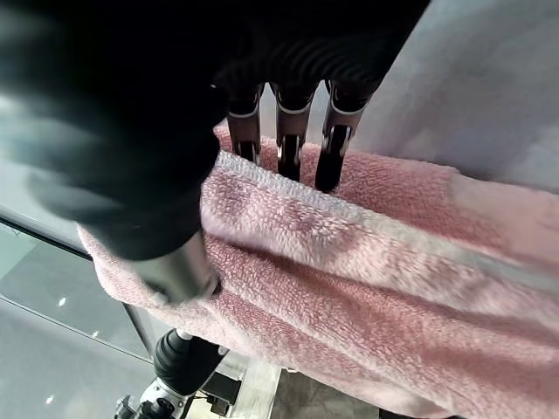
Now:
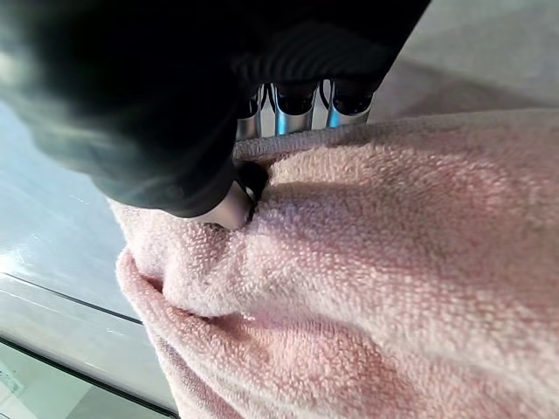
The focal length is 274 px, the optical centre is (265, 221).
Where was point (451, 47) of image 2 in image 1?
out of view
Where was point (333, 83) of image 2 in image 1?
on the gripper
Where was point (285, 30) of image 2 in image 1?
on the gripper
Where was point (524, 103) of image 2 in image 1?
out of view
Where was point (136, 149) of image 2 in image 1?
on the gripper
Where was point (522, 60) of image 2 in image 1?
out of view
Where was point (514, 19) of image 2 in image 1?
out of view
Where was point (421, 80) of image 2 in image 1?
out of view
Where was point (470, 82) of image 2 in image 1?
out of view
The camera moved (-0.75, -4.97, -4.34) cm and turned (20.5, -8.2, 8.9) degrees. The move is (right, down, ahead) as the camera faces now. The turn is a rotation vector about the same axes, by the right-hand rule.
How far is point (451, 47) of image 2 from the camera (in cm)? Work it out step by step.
Same point in image 1: out of view, so can't triangulate
Depth ~ 13.9 cm
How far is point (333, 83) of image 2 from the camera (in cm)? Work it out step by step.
Same point in image 1: it moves with the camera, so can't triangulate
Depth ~ 11.0 cm
